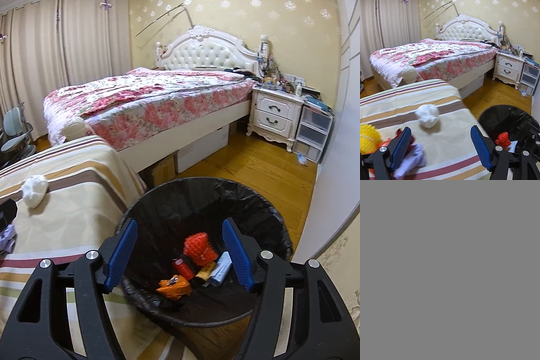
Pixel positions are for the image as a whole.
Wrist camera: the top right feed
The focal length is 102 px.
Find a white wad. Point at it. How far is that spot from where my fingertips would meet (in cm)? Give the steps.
Where the fingertips would meet: pixel (440, 129), depth ≈ 13.1 cm
White wad: pixel (427, 115), depth ≈ 20.4 cm
Forward = object depth - fingertip depth = 20.4 - 13.1 = 7.3 cm
Right of the fingertips ≈ -2.6 cm
Down from the fingertips ≈ -0.8 cm
Straight-line distance = sqrt(forward^2 + right^2 + down^2) = sqrt(7.3^2 + (-2.6)^2 + (-0.8)^2) = 7.8 cm
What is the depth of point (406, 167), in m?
0.125
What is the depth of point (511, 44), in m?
1.412
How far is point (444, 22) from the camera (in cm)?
222.6
